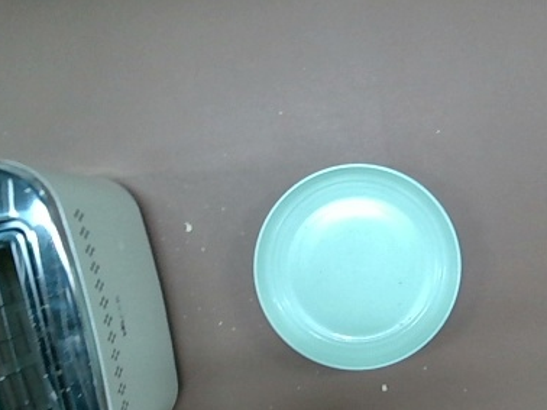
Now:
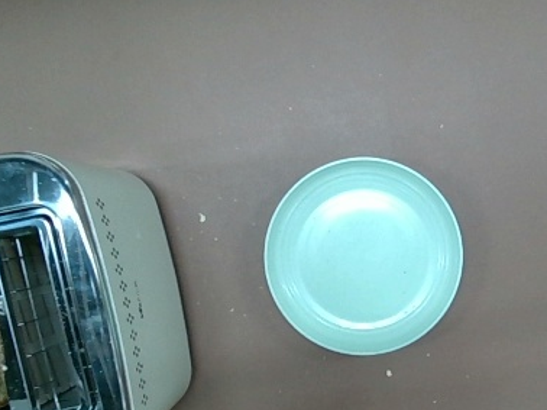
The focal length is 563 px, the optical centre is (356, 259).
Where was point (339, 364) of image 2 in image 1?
[332, 379]
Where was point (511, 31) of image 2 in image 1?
[509, 32]
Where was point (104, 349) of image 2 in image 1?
[83, 372]
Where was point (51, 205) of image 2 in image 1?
[25, 217]
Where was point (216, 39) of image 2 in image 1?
[202, 40]
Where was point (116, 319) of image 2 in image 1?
[96, 338]
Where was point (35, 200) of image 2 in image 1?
[7, 212]
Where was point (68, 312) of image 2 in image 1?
[44, 332]
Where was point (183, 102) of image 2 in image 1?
[167, 106]
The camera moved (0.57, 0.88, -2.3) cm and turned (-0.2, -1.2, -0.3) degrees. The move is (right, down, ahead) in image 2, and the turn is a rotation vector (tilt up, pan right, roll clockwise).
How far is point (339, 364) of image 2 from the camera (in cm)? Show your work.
Same point in image 1: (332, 379)
Lens distortion: small
Corrected for the turn = (332, 379) rotated by (0.2, 1.2, 0.3) degrees = (343, 377)
Disparity in y = 377 - 364 = 13 px
Pixels from centre = 377 - 259 = 118 px
Depth = (focal length * move down - pixels from centre * move ahead) / disparity = (563 * 0.88 - 118 * (-2.3)) / 13 = (495.44 - (-271.4)) / 13 = 766.84 / 13 = 59.0 cm
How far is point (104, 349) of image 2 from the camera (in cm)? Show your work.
Same point in image 1: (83, 372)
Lens distortion: small
Corrected for the turn = (83, 372) rotated by (0.2, 1.2, 0.3) degrees = (97, 367)
Disparity in y = 367 - 349 = 18 px
Pixels from centre = 367 - 259 = 108 px
Depth = (focal length * move down - pixels from centre * move ahead) / disparity = (563 * 0.88 - 108 * (-2.3)) / 18 = (495.44 - (-248.4)) / 18 = 743.84 / 18 = 41.3 cm
